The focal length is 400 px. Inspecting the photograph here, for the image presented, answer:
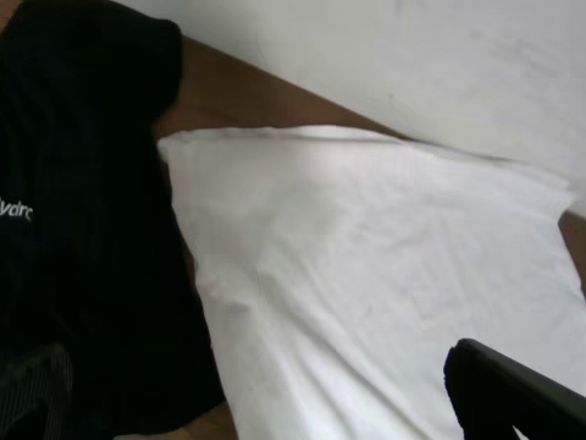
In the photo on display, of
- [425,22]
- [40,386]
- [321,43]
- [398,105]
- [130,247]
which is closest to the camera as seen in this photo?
[40,386]

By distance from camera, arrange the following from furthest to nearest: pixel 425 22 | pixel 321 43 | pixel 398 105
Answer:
pixel 398 105, pixel 321 43, pixel 425 22

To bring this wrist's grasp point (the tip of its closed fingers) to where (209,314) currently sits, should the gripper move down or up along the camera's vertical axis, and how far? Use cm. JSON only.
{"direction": "down", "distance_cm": 4.4}

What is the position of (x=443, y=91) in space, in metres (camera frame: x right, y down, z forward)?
(0.141, -0.122, 0.385)

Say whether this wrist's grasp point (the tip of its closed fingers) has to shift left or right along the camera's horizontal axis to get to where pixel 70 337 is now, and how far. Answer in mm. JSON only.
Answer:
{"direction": "left", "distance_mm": 137}

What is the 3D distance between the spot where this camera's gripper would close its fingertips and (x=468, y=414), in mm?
48

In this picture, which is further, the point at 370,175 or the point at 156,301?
the point at 370,175

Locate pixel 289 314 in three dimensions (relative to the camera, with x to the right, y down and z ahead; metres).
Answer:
(-0.003, 0.085, 0.357)

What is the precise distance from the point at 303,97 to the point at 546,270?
1.143ft

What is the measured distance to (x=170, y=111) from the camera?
366mm

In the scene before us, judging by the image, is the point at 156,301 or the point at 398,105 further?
the point at 398,105

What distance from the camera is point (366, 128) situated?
1.464 ft

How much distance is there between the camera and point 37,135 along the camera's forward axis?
0.295 meters

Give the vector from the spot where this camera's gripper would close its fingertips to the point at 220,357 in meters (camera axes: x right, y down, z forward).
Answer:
(-0.050, 0.076, 0.218)

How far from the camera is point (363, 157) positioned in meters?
0.433

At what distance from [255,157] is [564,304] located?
397 mm

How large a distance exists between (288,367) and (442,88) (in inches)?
11.50

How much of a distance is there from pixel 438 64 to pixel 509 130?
0.376 ft

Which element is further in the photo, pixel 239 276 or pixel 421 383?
pixel 421 383

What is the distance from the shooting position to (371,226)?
41.3cm

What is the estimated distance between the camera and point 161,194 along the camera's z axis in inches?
13.20

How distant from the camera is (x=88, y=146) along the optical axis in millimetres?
308

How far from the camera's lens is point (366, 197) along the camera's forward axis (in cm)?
42.1

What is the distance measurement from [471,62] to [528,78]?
0.161 ft

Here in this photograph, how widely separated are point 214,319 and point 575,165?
15.91 inches

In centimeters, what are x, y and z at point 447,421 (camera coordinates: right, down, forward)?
(14.6, 19.1, 38.7)

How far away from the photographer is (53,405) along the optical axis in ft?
0.271
